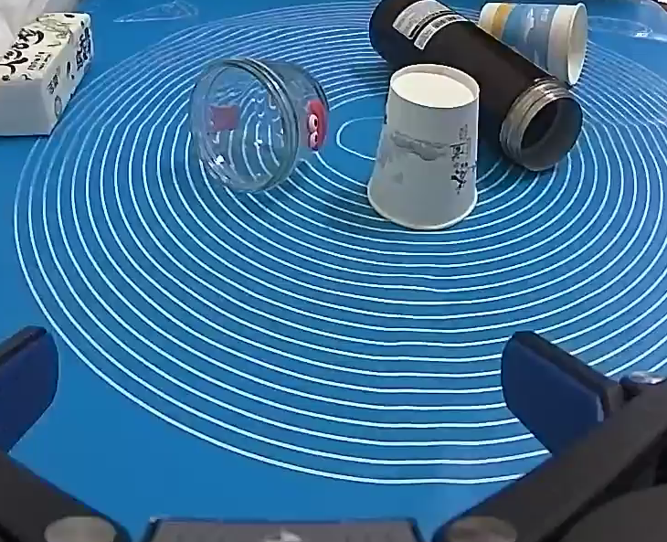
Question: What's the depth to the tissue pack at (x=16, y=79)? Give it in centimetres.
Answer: approx. 43.8 cm

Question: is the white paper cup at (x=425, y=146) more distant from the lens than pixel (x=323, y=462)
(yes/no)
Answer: yes

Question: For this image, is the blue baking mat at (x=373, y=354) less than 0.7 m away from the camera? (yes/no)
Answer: yes

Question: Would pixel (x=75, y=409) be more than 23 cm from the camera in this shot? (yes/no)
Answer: yes

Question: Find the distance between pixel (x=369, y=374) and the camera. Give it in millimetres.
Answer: approx. 320 mm

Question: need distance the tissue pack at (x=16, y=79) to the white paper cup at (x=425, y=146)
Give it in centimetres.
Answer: approx. 29.4 cm

